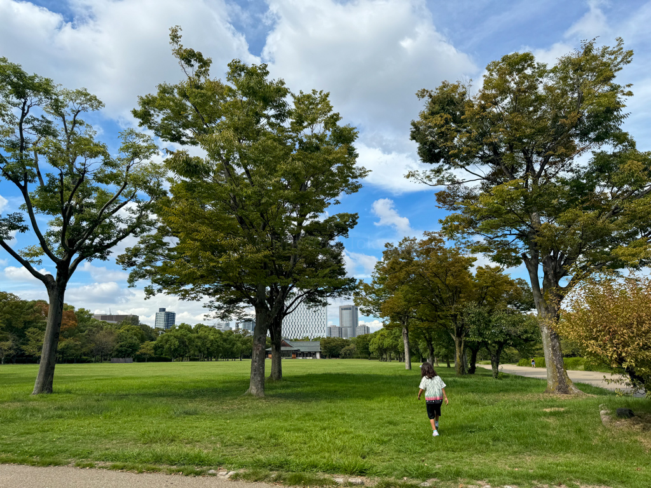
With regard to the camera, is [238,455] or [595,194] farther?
[595,194]

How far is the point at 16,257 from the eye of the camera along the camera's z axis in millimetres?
16250

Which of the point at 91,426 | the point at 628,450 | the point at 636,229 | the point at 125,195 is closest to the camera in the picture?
the point at 628,450

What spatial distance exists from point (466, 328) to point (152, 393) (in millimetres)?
21607

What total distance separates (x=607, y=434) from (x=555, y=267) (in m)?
9.80

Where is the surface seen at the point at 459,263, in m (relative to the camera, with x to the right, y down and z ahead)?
(9.56, 1.38, 26.67)

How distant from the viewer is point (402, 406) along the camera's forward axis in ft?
41.2

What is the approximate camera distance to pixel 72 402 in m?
13.2

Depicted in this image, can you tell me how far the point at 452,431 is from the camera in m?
8.65

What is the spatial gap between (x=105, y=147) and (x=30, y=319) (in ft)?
212

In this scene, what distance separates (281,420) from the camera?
10.0 meters

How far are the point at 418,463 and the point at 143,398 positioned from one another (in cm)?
1284

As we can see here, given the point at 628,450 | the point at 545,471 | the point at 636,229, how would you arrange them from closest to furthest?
the point at 545,471 < the point at 628,450 < the point at 636,229

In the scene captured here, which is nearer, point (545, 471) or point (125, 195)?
point (545, 471)

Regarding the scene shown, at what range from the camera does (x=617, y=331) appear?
772 cm

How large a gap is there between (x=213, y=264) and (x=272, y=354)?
1190 centimetres

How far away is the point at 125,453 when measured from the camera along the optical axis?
662cm

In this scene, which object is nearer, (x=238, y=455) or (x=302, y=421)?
(x=238, y=455)

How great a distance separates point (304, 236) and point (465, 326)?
1635 cm

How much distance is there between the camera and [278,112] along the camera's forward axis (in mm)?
17766

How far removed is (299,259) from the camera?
59.0 ft

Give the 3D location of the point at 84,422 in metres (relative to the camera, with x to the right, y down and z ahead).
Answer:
(-6.27, 4.64, 9.71)

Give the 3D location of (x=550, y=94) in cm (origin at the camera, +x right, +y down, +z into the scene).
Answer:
(966, -639, 1602)
